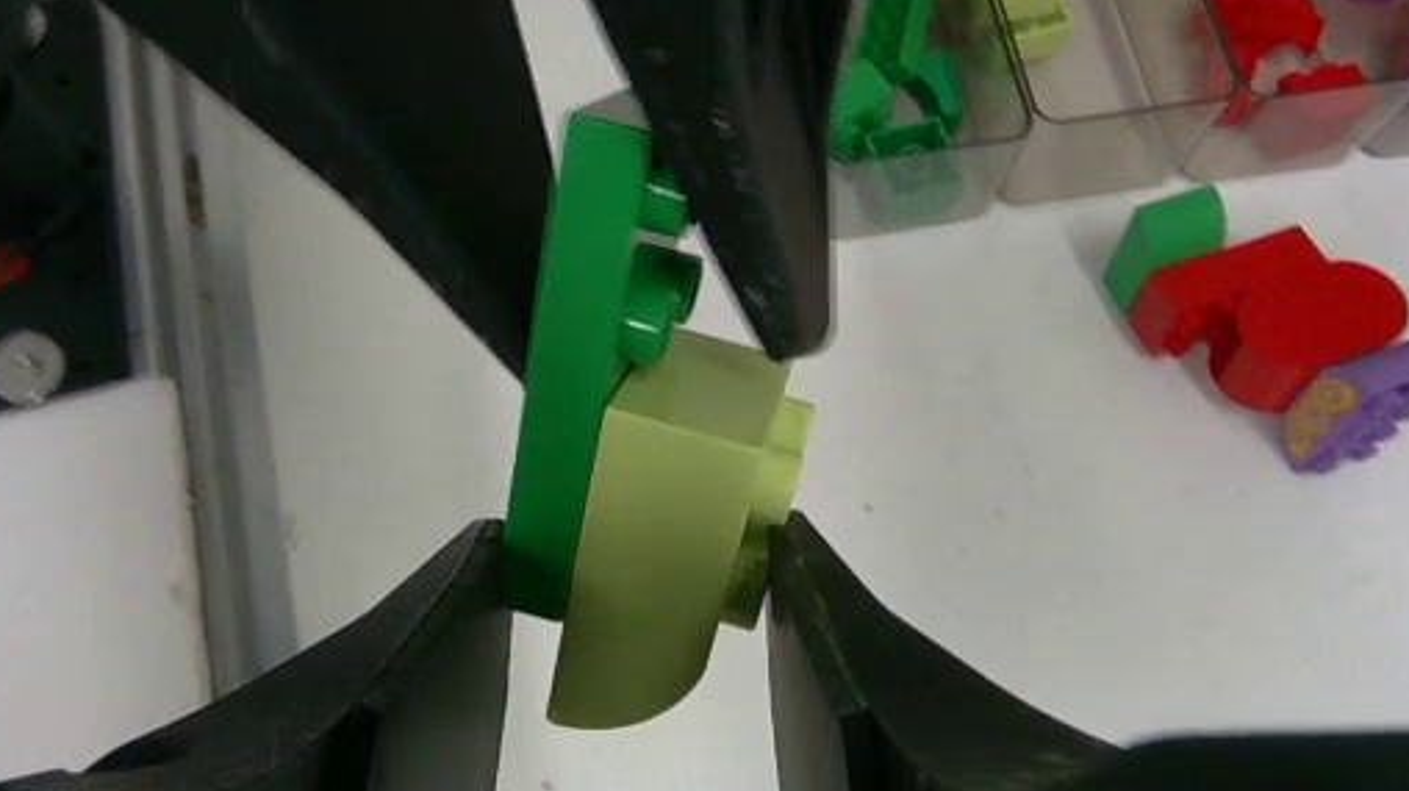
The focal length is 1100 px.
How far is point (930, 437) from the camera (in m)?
0.42
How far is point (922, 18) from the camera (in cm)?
45.7
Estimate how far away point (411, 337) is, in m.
0.44
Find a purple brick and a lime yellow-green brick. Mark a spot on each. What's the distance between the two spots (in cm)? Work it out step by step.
Purple brick: at (1354, 406), depth: about 36.8 cm
Lime yellow-green brick: at (703, 439), depth: about 12.8 cm
Gap across the image: about 22.6 cm
Depth gap = 36.8 - 12.8 = 24.0 cm
Straight-line distance = sqrt(gap across the image^2 + depth gap^2) = sqrt(22.6^2 + 24.0^2) = 33.0 cm
